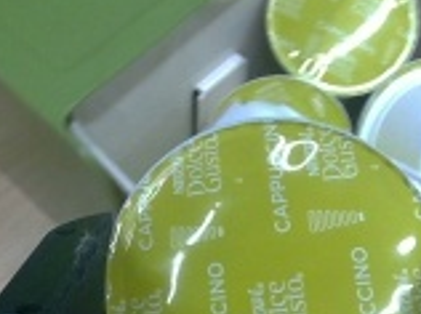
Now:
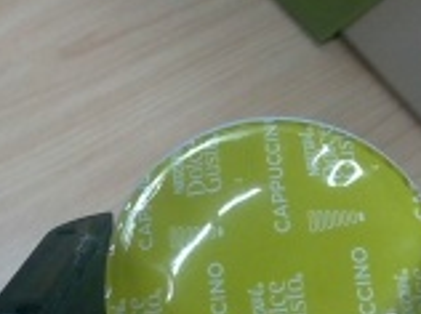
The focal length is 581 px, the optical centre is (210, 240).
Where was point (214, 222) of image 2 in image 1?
moved
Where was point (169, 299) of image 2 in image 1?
moved
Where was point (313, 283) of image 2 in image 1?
moved
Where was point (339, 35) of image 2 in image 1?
hidden
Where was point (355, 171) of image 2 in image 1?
moved
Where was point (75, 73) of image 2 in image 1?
out of view
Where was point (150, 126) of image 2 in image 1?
out of view
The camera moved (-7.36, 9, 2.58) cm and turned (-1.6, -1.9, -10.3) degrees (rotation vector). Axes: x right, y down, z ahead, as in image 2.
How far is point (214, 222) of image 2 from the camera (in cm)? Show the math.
Same point in image 1: it moved, so can't triangulate
Depth by eye ~ 8.1 cm
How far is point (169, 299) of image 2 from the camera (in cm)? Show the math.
Same point in image 1: it moved, so can't triangulate
Depth by eye ~ 7.9 cm
